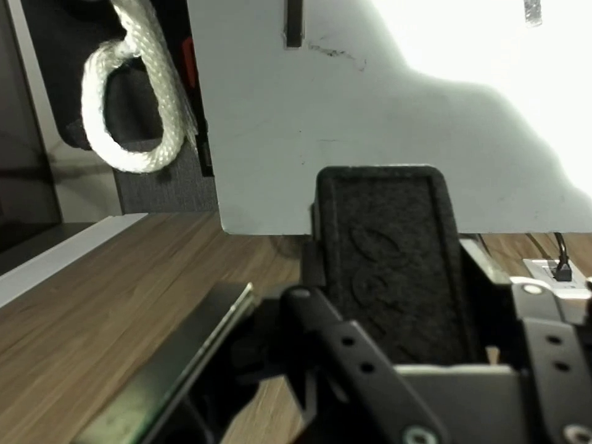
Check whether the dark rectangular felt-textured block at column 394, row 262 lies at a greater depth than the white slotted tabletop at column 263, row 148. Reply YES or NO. NO
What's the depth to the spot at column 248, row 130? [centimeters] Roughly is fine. 33 cm
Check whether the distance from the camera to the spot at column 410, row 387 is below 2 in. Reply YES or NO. NO
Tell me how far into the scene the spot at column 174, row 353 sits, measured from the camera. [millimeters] 98 mm
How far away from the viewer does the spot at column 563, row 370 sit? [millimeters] 86 mm
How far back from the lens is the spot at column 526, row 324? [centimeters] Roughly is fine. 10 cm
